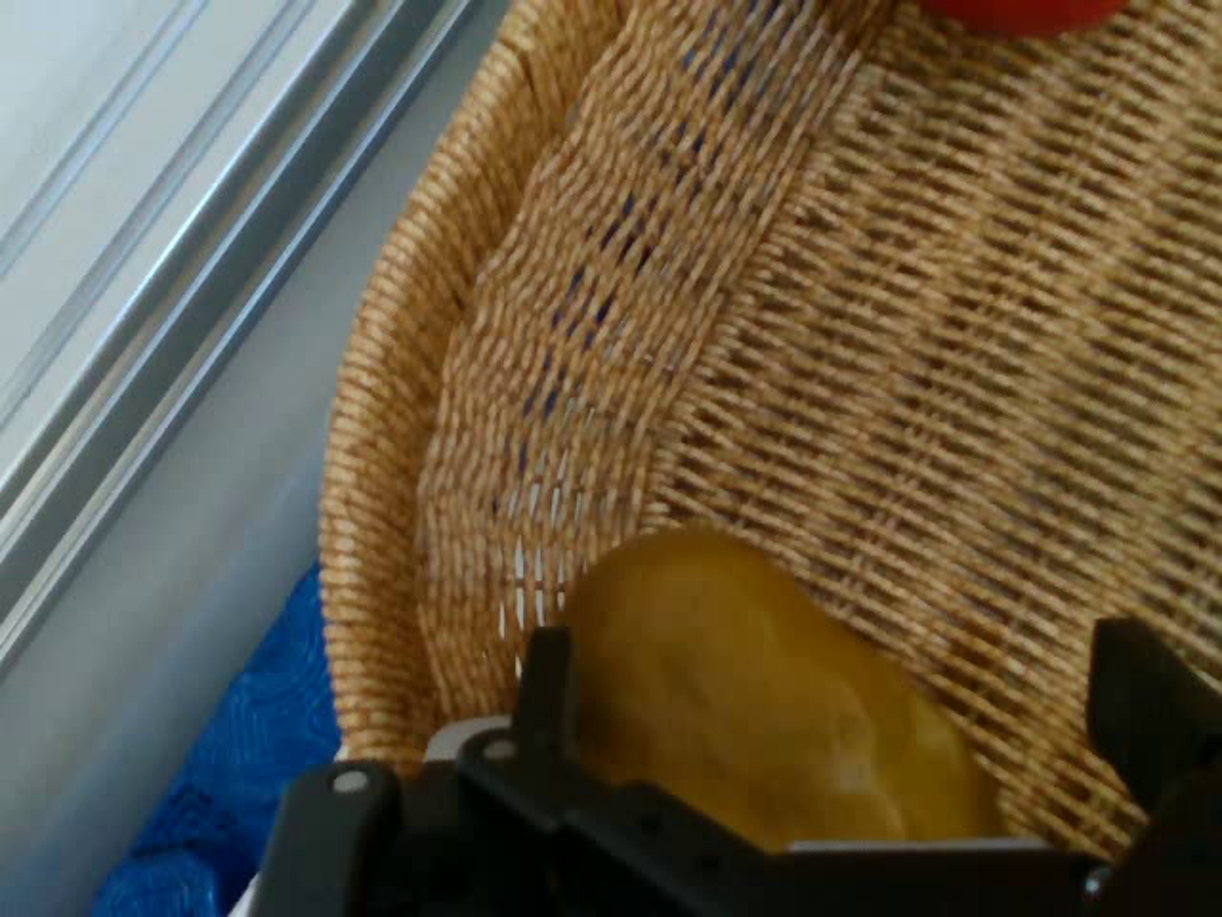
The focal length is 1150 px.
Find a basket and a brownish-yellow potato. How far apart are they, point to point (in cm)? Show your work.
Basket: pixel (837, 281), depth: about 25.9 cm
Brownish-yellow potato: pixel (728, 696), depth: about 19.5 cm
Offset in the image plane: about 8.6 cm
Depth offset = 25.9 - 19.5 = 6.4 cm
Distance = sqrt(offset in the image plane^2 + depth offset^2) = sqrt(8.6^2 + 6.4^2) = 10.7 cm
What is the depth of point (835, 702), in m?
0.191
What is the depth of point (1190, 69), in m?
0.257
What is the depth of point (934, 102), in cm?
26.4
